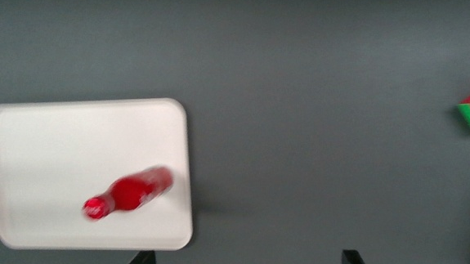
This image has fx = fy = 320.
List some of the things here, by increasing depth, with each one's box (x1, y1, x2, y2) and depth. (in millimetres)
1. red bottle: [83, 166, 173, 220]; 426 mm
2. white tray: [0, 99, 192, 250]; 573 mm

